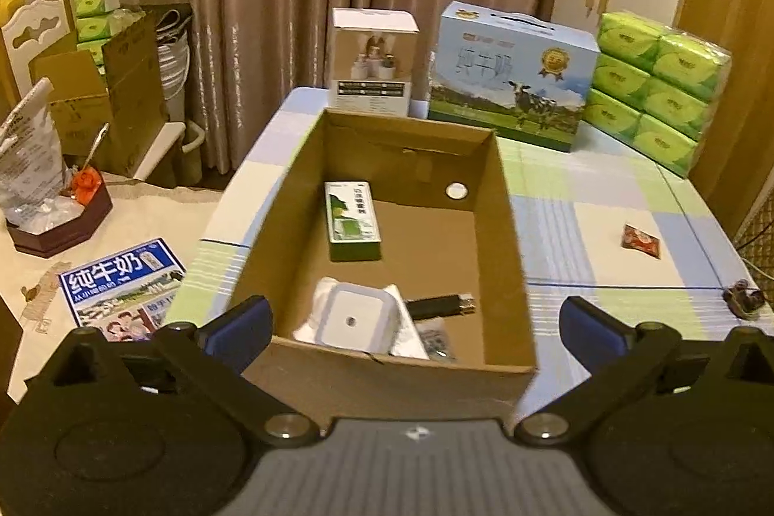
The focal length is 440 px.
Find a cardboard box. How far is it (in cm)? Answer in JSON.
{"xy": [371, 43], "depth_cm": 65.6}
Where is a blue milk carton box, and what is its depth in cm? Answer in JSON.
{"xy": [515, 75], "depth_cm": 71.7}
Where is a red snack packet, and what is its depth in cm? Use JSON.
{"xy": [633, 240], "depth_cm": 57.4}
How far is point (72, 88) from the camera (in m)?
0.851
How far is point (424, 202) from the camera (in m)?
0.591
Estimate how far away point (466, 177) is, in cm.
56.7
